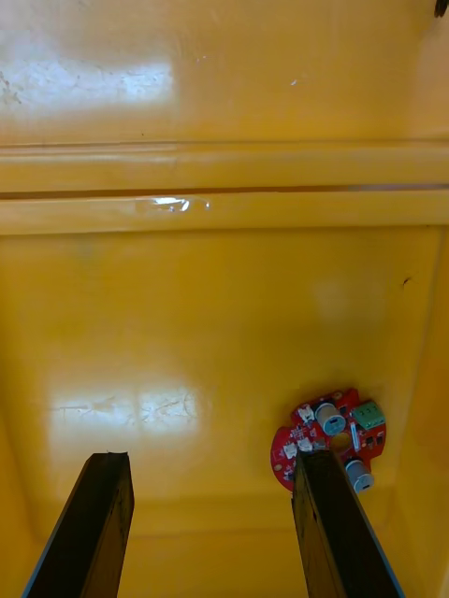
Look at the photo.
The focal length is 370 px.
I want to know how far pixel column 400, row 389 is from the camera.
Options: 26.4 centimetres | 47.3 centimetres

26.4 centimetres

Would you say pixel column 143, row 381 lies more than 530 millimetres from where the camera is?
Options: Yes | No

No

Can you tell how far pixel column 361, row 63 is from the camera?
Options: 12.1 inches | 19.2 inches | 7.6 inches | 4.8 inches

7.6 inches

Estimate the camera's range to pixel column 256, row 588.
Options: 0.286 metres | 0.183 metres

0.286 metres

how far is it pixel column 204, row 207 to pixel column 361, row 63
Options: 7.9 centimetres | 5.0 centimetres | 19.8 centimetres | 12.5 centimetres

12.5 centimetres

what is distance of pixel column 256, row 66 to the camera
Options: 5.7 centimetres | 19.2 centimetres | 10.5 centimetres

19.2 centimetres

